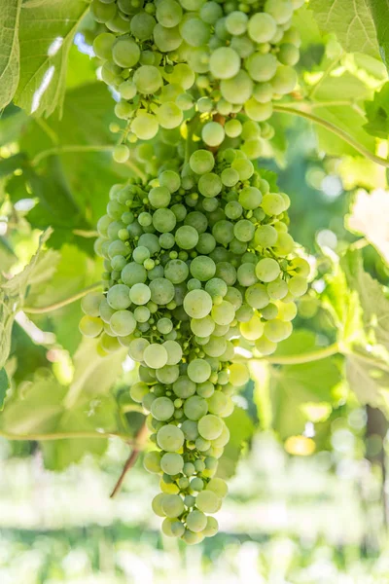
### In this picture, how far from the camera is the bunch of green grapes at (194, 311)? Use a full sentence.
Relative to the camera, the bunch of green grapes at (194, 311) sits at a depth of 396 millimeters.

### is the bunch of green grapes at (194, 311) thinner than 200 millimeters across
Reply YES or NO.
YES

### So how far away from us is the dried brown stem at (131, 458) in this picture? Use a full sentence.
The dried brown stem at (131, 458) has a depth from the camera of 531 millimeters.

